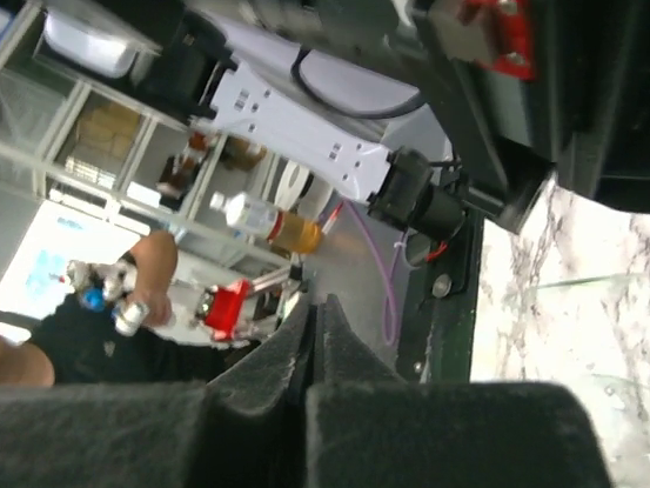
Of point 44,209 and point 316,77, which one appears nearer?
point 316,77

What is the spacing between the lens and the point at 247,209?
0.89 m

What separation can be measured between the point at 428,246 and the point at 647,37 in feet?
1.87

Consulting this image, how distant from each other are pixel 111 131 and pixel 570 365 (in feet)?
7.14

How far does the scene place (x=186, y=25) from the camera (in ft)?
1.24

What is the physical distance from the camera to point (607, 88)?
0.07 meters

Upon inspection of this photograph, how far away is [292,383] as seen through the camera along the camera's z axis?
0.08m

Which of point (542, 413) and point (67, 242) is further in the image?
point (67, 242)

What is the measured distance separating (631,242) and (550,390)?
417 mm

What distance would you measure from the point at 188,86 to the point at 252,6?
31.3 centimetres

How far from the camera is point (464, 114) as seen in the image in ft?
0.27

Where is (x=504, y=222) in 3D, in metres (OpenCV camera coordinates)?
(0.046, -0.005, 0.117)

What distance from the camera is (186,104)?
0.41 meters

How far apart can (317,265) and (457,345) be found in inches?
17.99

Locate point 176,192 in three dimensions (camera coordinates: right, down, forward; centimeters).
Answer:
(-75.5, -26.4, 237.7)

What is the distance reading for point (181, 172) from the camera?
2.35 meters

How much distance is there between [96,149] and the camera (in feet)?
6.83

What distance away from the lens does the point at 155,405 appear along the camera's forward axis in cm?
3.3

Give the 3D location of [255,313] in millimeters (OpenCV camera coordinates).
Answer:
(-168, 169, 1132)

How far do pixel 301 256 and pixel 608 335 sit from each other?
0.71 m

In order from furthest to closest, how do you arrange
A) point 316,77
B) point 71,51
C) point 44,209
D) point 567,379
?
1. point 44,209
2. point 316,77
3. point 567,379
4. point 71,51

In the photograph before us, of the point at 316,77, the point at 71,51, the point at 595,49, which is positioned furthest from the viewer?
the point at 316,77
